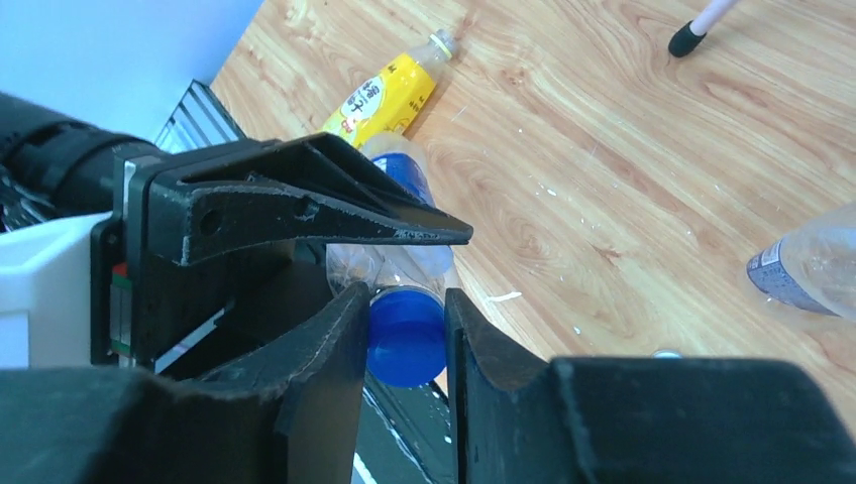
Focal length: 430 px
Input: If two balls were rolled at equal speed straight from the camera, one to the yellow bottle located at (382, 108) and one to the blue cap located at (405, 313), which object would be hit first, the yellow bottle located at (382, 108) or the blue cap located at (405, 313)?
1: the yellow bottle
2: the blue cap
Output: 2: the blue cap
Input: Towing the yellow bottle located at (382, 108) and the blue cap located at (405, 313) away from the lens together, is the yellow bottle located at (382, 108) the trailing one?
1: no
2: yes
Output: 1: no
